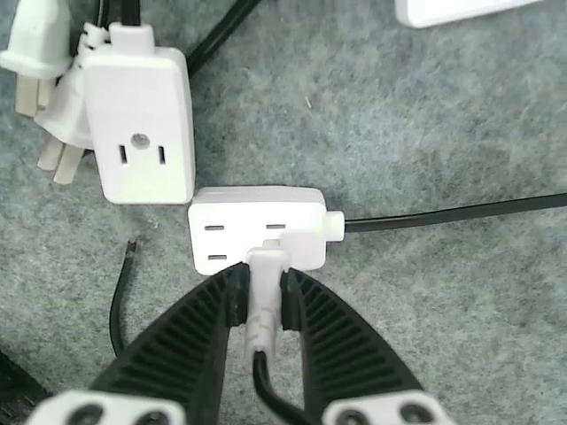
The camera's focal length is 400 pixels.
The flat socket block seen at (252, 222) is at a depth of 14 centimeters.
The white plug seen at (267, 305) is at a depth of 12 centimeters.
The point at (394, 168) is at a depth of 15 centimeters.
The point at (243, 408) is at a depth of 20 centimeters.
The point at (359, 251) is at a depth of 17 centimeters.
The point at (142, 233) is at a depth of 16 centimeters.
